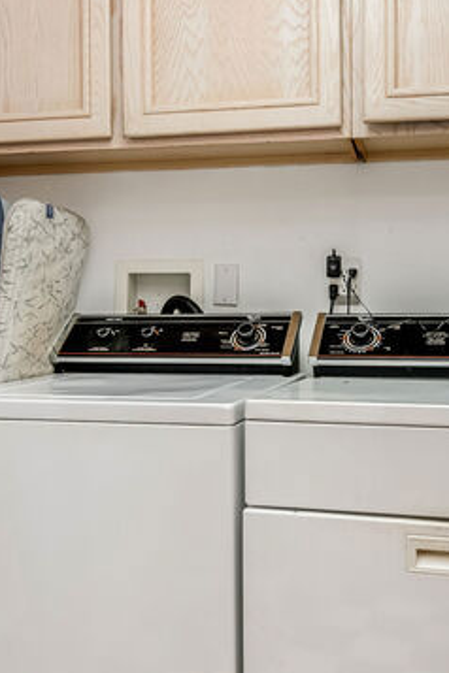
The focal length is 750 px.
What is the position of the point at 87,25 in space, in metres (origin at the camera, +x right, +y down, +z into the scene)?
(-0.35, -0.80, 1.93)

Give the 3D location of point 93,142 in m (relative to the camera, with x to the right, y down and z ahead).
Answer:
(-0.34, -0.51, 1.96)

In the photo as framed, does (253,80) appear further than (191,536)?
Yes

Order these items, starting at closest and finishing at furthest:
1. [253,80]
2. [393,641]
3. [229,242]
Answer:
[393,641] → [253,80] → [229,242]

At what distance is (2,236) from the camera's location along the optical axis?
1.93m

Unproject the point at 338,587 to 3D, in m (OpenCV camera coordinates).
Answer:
(0.21, 0.45, 1.34)

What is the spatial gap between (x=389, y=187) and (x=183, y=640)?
131cm

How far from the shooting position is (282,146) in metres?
1.93

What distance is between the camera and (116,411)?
1458mm

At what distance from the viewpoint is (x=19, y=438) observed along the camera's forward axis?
153cm

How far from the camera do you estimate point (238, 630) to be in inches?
55.5

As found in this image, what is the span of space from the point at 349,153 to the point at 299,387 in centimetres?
74

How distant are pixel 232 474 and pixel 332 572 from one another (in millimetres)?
249

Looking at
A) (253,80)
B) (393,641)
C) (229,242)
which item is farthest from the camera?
(229,242)

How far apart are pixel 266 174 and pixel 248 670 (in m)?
1.34

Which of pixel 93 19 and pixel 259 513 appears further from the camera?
pixel 93 19

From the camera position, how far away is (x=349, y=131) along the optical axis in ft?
5.85

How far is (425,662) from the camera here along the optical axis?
4.24 feet

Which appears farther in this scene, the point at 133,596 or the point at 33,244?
the point at 33,244

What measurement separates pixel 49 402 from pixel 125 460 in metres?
0.20

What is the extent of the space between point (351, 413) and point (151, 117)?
987mm

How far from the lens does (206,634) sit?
140cm

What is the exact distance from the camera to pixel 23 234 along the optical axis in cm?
191
